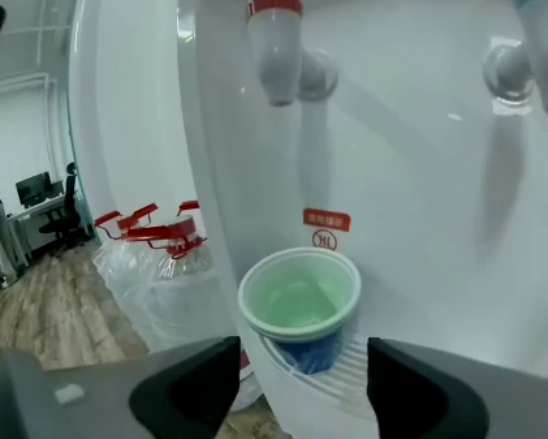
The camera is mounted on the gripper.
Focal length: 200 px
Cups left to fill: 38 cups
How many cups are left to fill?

38 cups

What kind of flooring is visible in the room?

Wood-look flooring

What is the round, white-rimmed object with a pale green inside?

It is a cup.

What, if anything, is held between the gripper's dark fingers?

Nothing; the gripper is open

Camera-to-pixel (284, 232) range? Reply in plain English.

Its depth is about 0.150 meters.

